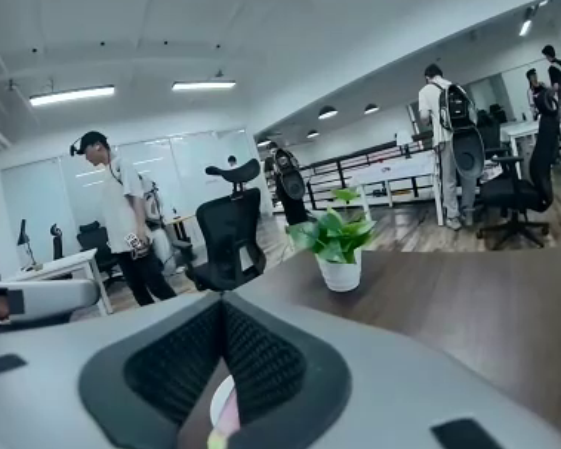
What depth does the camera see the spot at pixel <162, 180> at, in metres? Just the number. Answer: 3.893
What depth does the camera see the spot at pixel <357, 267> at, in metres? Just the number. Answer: 0.514
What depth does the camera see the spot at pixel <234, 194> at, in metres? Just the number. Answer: 1.385
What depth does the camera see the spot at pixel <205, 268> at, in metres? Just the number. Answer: 1.613
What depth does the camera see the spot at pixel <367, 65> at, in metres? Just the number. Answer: 3.083
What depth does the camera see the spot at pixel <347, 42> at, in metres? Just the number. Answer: 3.034
